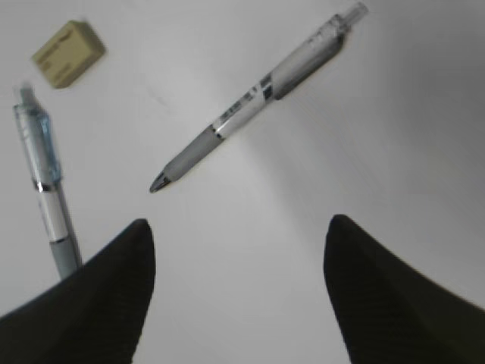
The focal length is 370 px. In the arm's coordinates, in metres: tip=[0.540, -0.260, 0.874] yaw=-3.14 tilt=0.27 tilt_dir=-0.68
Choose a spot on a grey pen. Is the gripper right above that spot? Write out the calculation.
Grey pen: pixel (323, 45)
Where the gripper would land: (272, 172)
Error right in the image ≈ 0.025 m
Error up in the image ≈ 0.067 m
Image right, in the arm's axes = (cos(yaw), sin(yaw)) = (cos(-3.14), sin(-3.14)) = (-1.000, -0.002)
Image up, in the arm's axes = (-sin(yaw), cos(yaw)) = (0.002, -1.000)
Move = error right × image right + error up × image up = 0.025 × (-1.000, -0.002) + 0.067 × (0.002, -1.000) = (-0.025, -0.067) m
Target = tip + move = (0.540, -0.260) + (-0.025, -0.067) = (0.515, -0.327) m
Length of the move = √((-0.025)² + (-0.067)²) = 0.072 m
Lined up (within 0.02 m)? 0.072 ≥ 0.02, so no
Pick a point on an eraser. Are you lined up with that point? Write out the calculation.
Eraser: pixel (74, 48)
Where the gripper would land: (272, 172)
Error right in the image ≈ -0.105 m
Error up in the image ≈ 0.065 m
Image right, in the arm's axes = (cos(yaw), sin(yaw)) = (cos(-3.14), sin(-3.14)) = (-1.000, -0.002)
Image up, in the arm's axes = (-sin(yaw), cos(yaw)) = (0.002, -1.000)
Move = error right × image right + error up × image up = -0.105 × (-1.000, -0.002) + 0.065 × (0.002, -1.000) = (0.105, -0.065) m
Target = tip + move = (0.540, -0.260) + (0.105, -0.065) = (0.645, -0.325) m
Length of the move = √(0.105² + (-0.065)²) = 0.123 m
Lined up (within 0.02 m)? 0.123 ≥ 0.02, so no
